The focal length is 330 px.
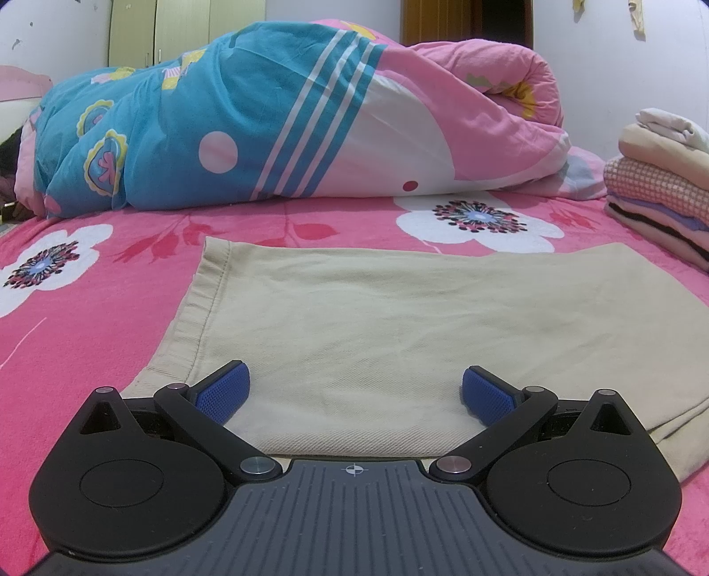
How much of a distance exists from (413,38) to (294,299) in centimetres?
257.3

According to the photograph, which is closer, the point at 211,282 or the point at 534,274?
the point at 211,282

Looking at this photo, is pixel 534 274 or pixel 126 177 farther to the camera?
pixel 126 177

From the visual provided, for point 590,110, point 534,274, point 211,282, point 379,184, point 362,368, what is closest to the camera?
point 362,368

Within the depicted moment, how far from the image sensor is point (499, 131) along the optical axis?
0.41 metres

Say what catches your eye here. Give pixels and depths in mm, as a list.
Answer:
- beige garment [399,319]: 190 mm
- pink flowered bed cover [79,319]: 207 mm

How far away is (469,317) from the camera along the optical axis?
192 mm

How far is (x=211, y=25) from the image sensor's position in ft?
4.69

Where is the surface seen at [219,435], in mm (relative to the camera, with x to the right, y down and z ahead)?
(-32, 35, 68)

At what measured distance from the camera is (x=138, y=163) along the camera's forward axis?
1.316ft

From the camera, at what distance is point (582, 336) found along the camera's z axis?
0.17 m

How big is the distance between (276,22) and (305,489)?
1.651 feet

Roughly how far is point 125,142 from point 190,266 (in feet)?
1.07

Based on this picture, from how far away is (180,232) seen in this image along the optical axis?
1.230 feet

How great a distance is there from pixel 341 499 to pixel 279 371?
0.354ft

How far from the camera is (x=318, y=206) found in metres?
0.44

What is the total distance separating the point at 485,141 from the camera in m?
0.41

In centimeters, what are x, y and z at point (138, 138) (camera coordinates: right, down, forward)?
(-34.8, -24.3, 40.5)
